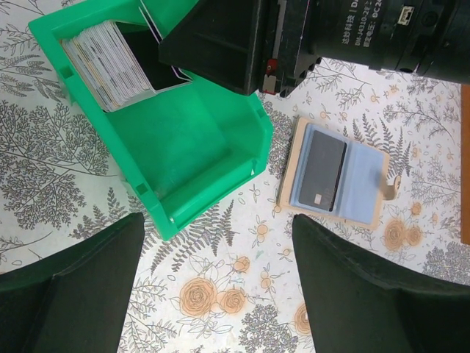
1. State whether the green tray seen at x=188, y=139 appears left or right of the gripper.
Left
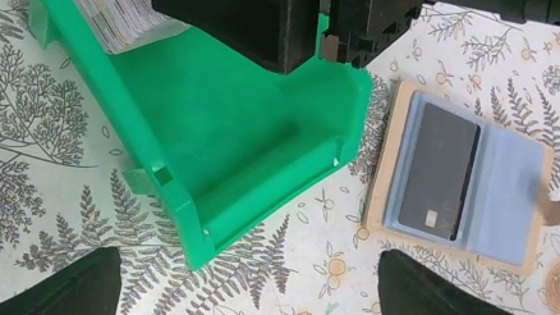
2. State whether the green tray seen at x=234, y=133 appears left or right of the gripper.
Left
